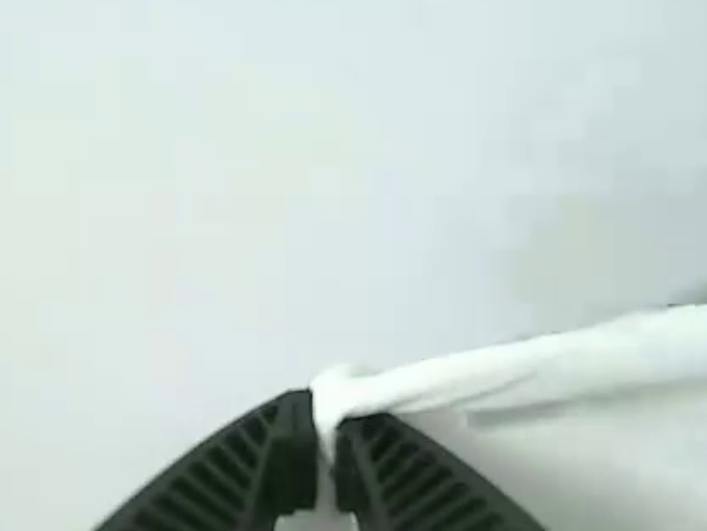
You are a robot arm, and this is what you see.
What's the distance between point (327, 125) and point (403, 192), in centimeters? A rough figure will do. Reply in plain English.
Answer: A string stretched from point (327, 125) to point (403, 192) would measure 7 cm.
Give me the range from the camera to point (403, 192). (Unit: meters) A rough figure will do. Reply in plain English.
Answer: Point (403, 192) sits 0.51 m from the camera.
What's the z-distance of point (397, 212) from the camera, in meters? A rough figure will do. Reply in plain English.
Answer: From the viewpoint of this photo, point (397, 212) is 0.51 m away.
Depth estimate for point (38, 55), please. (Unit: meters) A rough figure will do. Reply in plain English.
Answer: From the viewpoint of this photo, point (38, 55) is 0.44 m away.
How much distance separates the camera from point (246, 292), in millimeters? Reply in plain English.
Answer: The camera is separated from point (246, 292) by 526 mm.
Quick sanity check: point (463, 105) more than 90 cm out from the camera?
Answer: No
